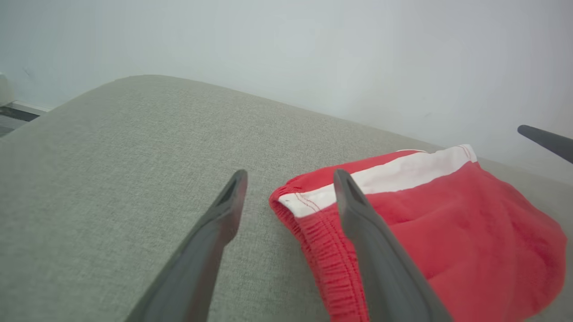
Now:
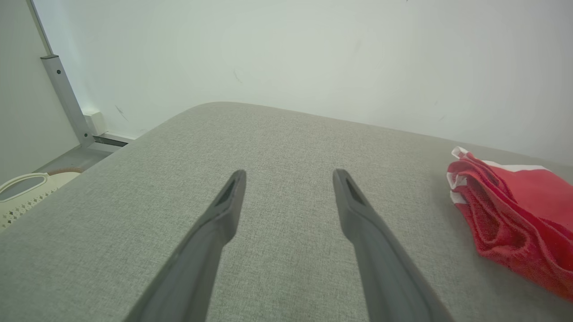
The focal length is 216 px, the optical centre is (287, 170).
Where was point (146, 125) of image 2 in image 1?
[66, 95]
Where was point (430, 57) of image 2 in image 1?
[424, 44]
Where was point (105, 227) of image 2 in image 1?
out of view
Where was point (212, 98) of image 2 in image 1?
[151, 66]
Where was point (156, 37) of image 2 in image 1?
out of view
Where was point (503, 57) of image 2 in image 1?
[501, 56]
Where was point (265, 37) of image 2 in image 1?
out of view
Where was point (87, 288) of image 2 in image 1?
out of view
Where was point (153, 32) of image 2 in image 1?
out of view
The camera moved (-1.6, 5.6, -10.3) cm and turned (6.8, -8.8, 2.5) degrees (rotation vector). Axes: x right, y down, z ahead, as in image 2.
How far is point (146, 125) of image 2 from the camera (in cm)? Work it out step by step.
Same point in image 1: (66, 95)
Lens distortion: too large to triangulate
Depth by eye ≈ 79.1 cm
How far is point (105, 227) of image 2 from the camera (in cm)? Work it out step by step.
Same point in image 1: out of view, so can't triangulate
Depth by eye ≈ 20.1 cm
